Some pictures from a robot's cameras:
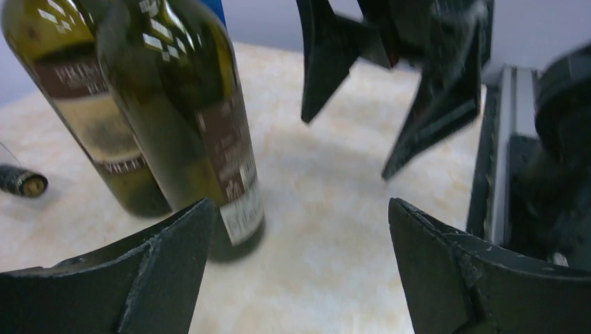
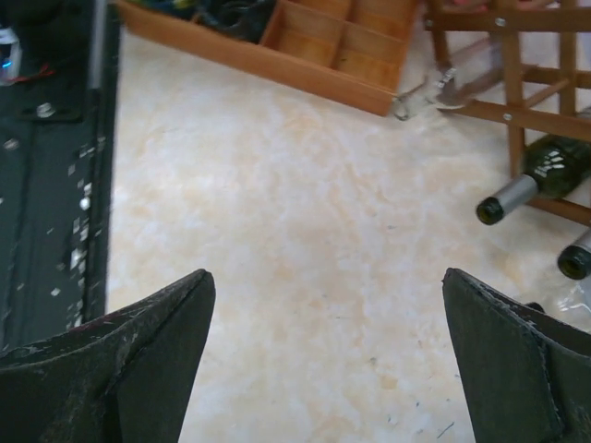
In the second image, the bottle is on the right.
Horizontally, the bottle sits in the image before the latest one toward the left.
